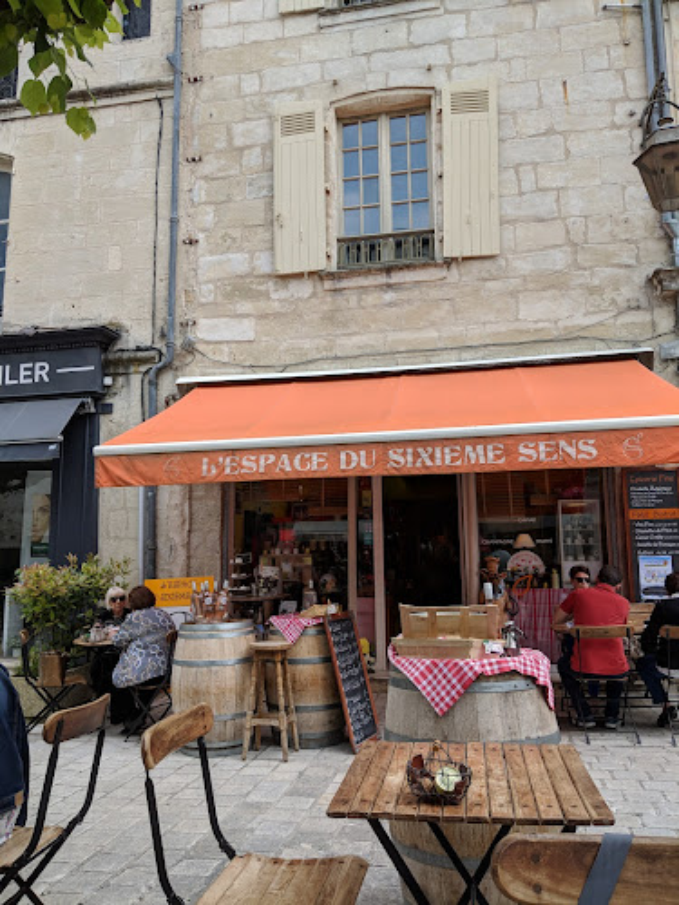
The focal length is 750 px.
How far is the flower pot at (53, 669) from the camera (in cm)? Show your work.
Endpoints: (52, 651), (52, 687)
Real span ≈ 31.3 cm
Span in the image = 687 − 651 = 36 px
Depth = focal length × real span ÷ span in the image = 750 × 31.3 ÷ 36 = 652.1 cm
